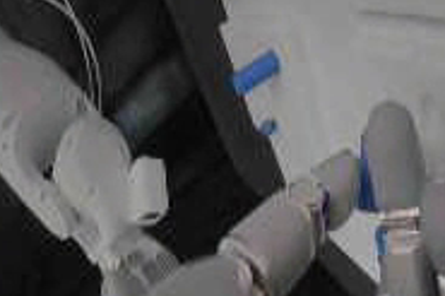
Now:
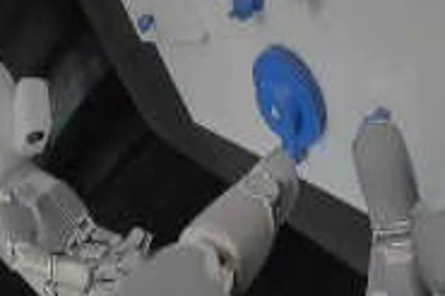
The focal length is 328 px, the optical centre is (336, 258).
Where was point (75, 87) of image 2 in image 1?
[162, 103]
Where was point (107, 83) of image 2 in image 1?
[192, 103]
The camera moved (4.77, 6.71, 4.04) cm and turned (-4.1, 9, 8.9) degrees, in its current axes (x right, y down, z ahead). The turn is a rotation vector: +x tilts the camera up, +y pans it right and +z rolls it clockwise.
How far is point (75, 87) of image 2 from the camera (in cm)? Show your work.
Match in image 1: (162, 103)
Lens distortion: too large to triangulate
Depth by eye: about 91.3 cm
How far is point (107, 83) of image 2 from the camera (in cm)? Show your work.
Match in image 1: (192, 103)
Lens distortion: too large to triangulate
Depth by eye: about 100.5 cm
